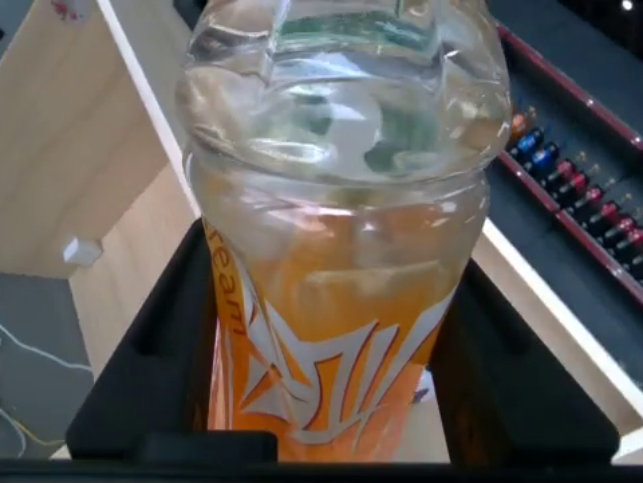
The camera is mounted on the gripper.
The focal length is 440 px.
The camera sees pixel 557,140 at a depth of 2104 millimetres.
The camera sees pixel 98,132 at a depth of 1167 millimetres.
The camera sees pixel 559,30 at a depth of 2200 millimetres.
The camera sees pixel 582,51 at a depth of 2136 millimetres.
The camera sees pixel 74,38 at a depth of 962 millimetres.
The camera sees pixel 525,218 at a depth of 2214 millimetres.
